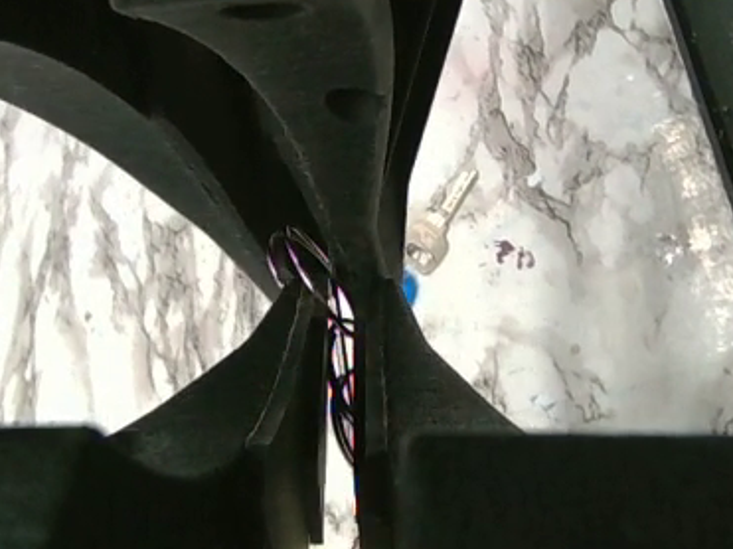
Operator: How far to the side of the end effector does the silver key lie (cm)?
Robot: Approximately 2.7 cm right.
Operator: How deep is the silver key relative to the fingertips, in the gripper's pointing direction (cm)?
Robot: Close to 13.9 cm.
